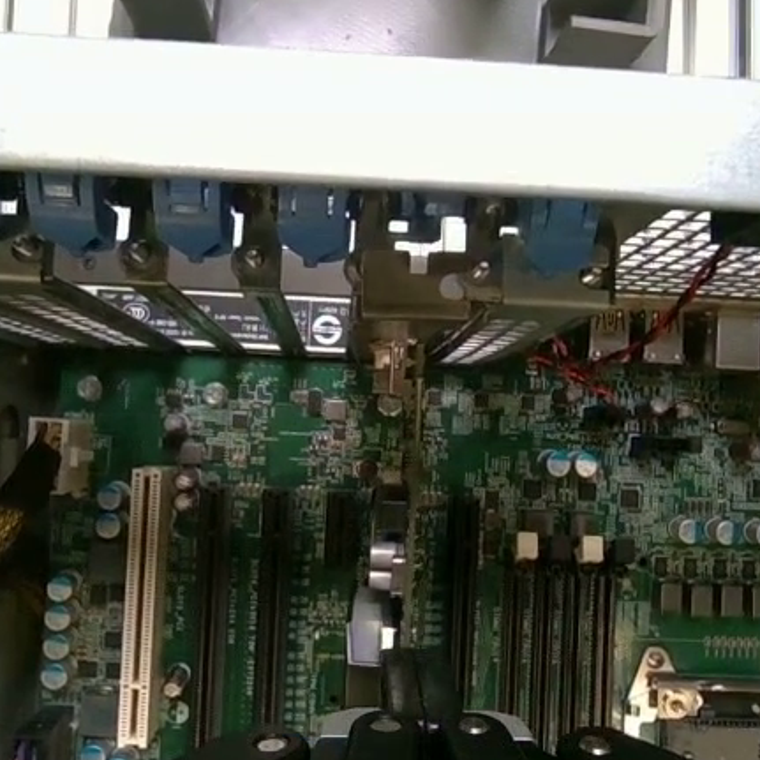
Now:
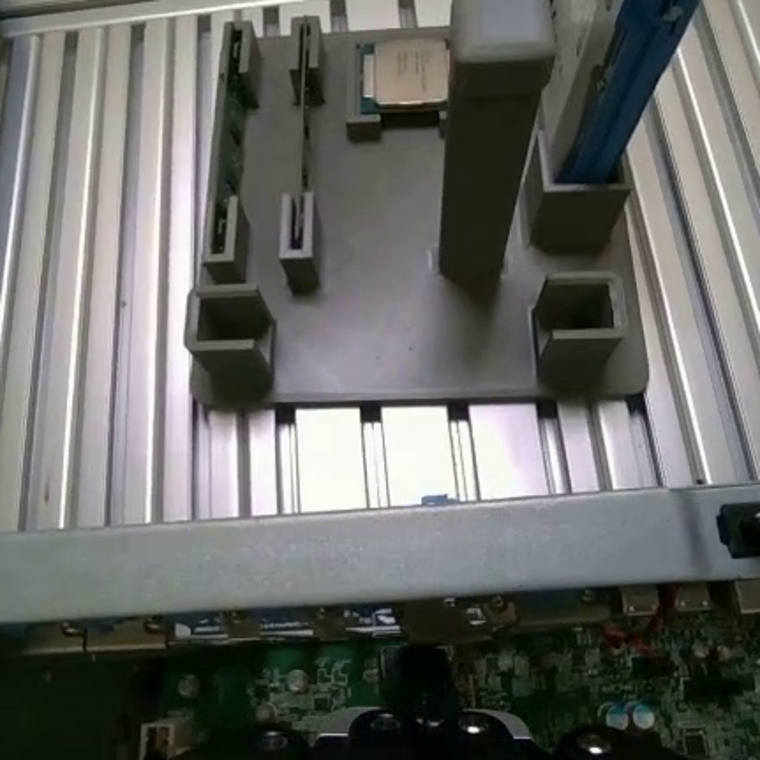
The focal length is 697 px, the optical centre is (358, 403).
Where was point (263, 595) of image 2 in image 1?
[169, 155]
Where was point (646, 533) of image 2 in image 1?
[735, 139]
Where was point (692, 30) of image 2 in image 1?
out of view
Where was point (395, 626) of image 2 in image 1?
[346, 291]
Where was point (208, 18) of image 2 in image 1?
out of view
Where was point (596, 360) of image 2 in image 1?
hidden
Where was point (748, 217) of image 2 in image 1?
out of view
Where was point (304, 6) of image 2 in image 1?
out of view
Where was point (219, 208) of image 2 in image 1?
out of view
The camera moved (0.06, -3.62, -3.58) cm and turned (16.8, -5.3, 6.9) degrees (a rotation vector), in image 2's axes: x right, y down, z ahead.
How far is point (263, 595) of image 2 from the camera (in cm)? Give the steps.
In image 1: (169, 155)
Lens distortion: small
Without the rotation = (169, 155) rotated by (-16.8, 5.3, -6.9) degrees = (231, 390)
Shift in y = 390 - 595 = -205 px
Pixels from centre = 390 - 403 = -13 px
Depth = (focal length × move down - pixels from centre × move ahead) / shift = (697 × (-3.62) - (-13) × (-3.58)) / (-205) = (-2523.14 - 46.54) / (-205) = -2569.68 / (-205) = 12.5 cm
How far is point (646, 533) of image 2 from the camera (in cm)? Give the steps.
In image 1: (735, 139)
Lens distortion: small
Without the rotation = (735, 139) rotated by (-16.8, 5.3, -6.9) degrees = (768, 302)
Shift in y = 302 - 533 = -231 px
Pixels from centre = 302 - 403 = -101 px
Depth = (focal length × move down - pixels from centre × move ahead) / shift = (697 × (-3.62) - (-101) × (-3.58)) / (-231) = (-2523.14 - 361.58) / (-231) = -2884.72 / (-231) = 12.5 cm
